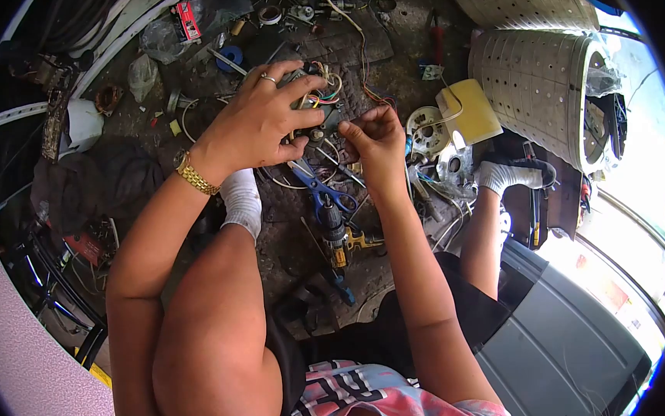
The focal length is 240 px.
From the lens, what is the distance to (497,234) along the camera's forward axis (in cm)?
45.8

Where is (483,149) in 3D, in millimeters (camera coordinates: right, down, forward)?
(448, -176, 590)

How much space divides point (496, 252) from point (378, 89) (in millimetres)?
450

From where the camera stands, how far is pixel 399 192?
27.8 centimetres

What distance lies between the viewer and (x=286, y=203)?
0.53m

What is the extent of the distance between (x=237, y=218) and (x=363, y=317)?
0.56 metres

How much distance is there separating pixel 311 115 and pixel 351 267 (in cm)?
49.6

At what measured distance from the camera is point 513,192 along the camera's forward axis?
2.089ft

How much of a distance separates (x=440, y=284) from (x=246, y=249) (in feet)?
0.95

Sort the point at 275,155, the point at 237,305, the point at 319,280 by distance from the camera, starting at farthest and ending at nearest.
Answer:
the point at 319,280, the point at 275,155, the point at 237,305

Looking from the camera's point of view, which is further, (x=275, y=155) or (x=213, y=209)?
(x=213, y=209)

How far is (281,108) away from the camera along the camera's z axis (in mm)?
224

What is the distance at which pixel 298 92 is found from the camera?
0.22 metres

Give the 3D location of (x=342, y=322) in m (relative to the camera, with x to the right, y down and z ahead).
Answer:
(0.037, 0.381, 0.732)

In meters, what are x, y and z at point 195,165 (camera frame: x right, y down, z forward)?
(-0.139, -0.045, 0.211)

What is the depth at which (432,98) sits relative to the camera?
0.50 meters

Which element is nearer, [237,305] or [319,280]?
[237,305]

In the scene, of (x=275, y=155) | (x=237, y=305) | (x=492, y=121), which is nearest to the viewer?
(x=237, y=305)

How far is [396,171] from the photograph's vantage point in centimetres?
27.8

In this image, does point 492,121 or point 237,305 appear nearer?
point 237,305

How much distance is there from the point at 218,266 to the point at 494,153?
2.522 ft

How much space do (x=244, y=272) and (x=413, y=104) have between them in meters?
0.50

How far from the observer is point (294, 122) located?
23.5 cm
